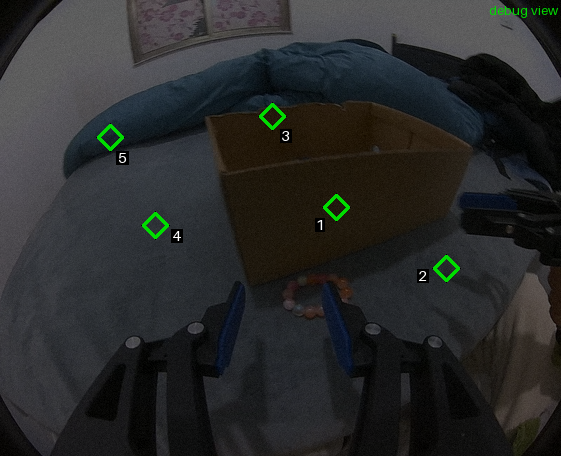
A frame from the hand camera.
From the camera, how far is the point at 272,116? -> About 0.293 metres from the camera.
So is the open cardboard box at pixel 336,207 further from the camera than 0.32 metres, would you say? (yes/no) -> no
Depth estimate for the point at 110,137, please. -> The point at 110,137 sits about 0.497 metres away.
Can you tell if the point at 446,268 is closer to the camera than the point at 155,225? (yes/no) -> yes
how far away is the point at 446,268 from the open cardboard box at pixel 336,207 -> Around 0.156 metres.
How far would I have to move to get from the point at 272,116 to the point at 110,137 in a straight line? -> approx 0.612 metres
